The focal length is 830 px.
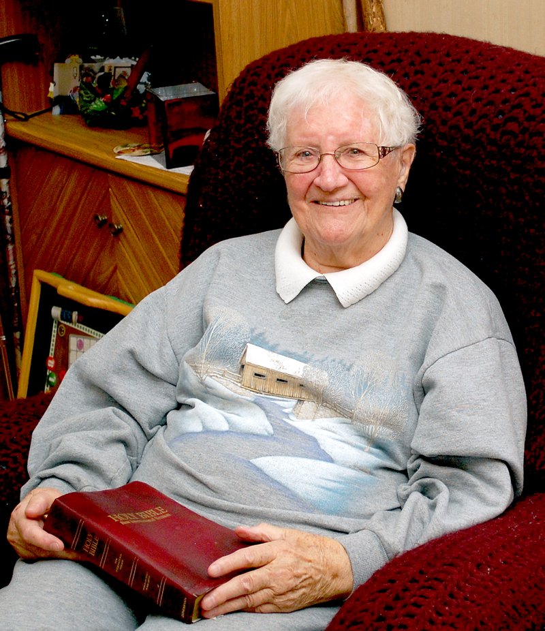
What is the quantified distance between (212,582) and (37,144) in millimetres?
1792

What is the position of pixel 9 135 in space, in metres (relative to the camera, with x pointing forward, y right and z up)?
(2.65, -0.84, 0.58)

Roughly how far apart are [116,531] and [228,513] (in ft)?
0.72

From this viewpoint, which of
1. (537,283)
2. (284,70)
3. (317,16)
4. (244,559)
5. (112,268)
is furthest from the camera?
(112,268)

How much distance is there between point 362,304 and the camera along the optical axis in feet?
4.63

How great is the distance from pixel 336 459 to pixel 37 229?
171 centimetres

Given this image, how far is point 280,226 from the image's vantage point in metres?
1.72

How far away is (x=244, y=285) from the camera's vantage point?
1.52 m

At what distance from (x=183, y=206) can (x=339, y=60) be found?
72 cm

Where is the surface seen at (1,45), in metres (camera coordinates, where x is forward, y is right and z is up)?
(2.56, -0.84, 0.83)

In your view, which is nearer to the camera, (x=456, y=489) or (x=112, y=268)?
(x=456, y=489)

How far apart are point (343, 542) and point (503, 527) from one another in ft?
0.78

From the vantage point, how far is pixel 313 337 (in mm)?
1418

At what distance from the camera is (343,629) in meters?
1.06

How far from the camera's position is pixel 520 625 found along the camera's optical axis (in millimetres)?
1065

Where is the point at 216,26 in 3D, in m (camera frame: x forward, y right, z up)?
(1.90, -0.13, 0.66)

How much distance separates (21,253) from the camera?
2.85 metres

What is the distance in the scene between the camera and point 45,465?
1.45 meters

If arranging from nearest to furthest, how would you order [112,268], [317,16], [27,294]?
1. [317,16]
2. [112,268]
3. [27,294]

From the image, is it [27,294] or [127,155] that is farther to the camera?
[27,294]

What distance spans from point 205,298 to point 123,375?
0.21 m

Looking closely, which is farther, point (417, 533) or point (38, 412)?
point (38, 412)

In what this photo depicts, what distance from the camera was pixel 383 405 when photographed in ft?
4.42
